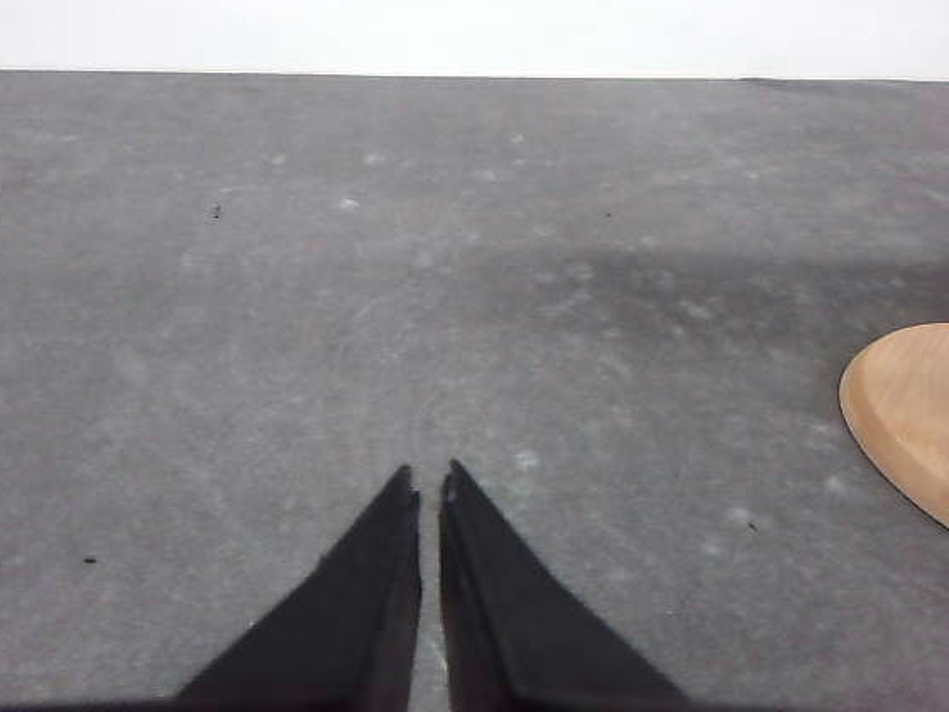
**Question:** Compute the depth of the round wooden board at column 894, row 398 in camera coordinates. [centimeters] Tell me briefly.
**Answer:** About 31.4 cm.

